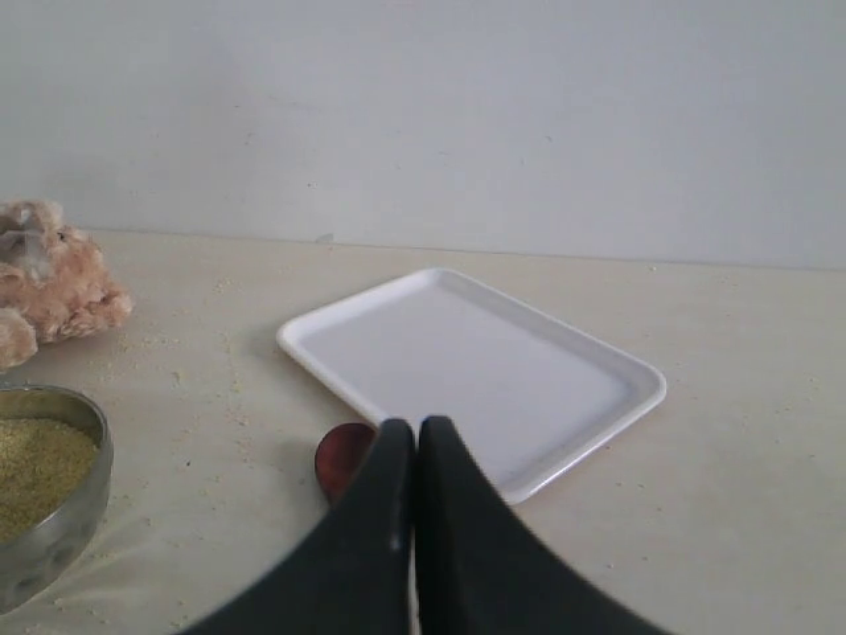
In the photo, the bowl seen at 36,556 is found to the left of the gripper.
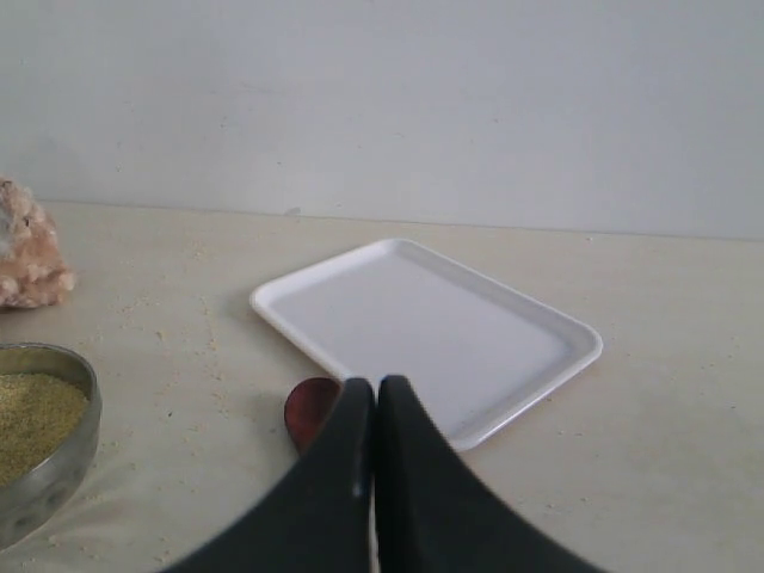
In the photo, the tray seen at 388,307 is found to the right of the gripper.
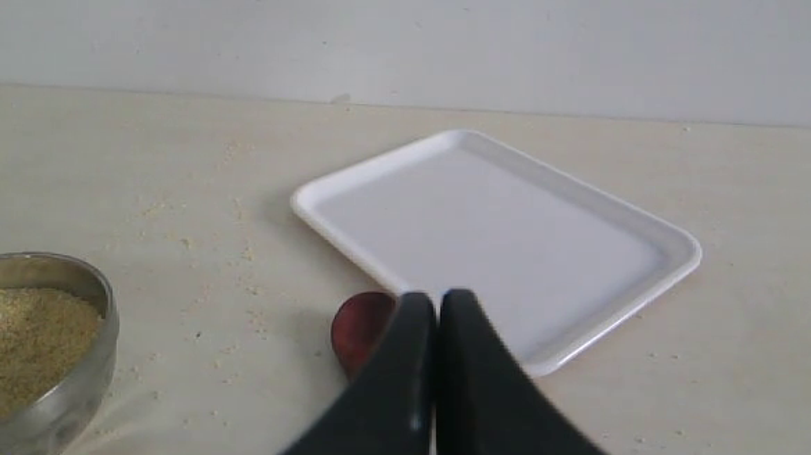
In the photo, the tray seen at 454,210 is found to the right of the gripper.
